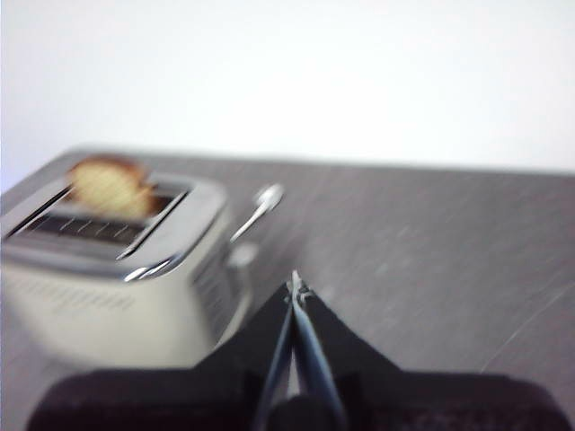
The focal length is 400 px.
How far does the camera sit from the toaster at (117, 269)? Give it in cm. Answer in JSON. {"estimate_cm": 36}
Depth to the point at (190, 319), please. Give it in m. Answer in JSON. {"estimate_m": 0.41}
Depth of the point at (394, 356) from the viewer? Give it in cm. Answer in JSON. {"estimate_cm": 46}
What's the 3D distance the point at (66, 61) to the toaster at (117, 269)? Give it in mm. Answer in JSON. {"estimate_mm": 742}
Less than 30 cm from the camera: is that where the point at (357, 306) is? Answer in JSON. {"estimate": false}
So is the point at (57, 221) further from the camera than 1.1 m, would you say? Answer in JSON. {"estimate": false}
